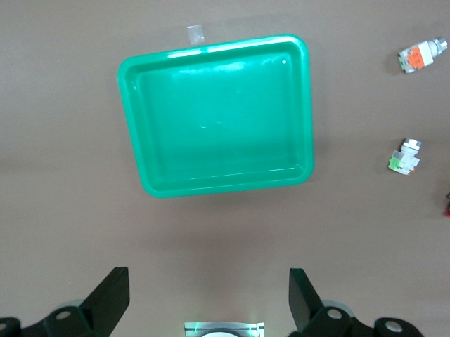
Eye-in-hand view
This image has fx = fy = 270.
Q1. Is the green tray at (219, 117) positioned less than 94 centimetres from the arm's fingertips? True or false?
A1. true

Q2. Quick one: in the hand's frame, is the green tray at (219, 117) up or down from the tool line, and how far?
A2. up 13.3 centimetres

